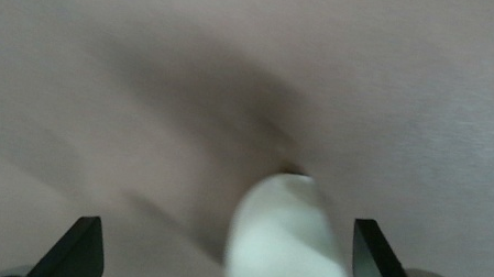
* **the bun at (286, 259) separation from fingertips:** 0.028 m
